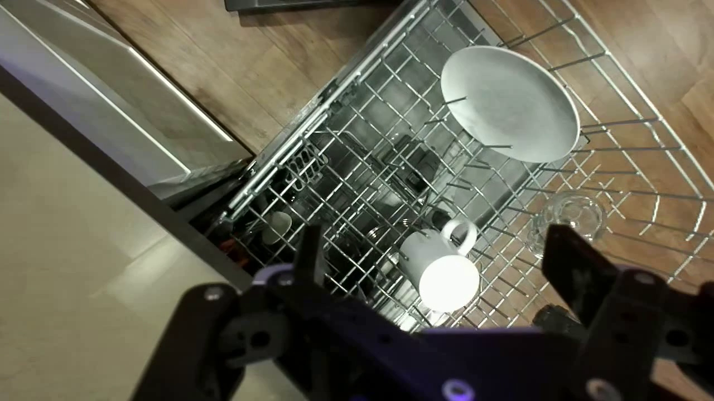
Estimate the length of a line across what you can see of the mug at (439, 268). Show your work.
Real span ≈ 11.2 cm
Edge pixels: (438, 231), (441, 311)
Apparent span = √((441 - 438)² + (311 - 231)²) = 80 px
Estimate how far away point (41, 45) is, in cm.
43.6
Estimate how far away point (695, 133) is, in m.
1.38
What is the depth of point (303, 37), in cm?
115.4
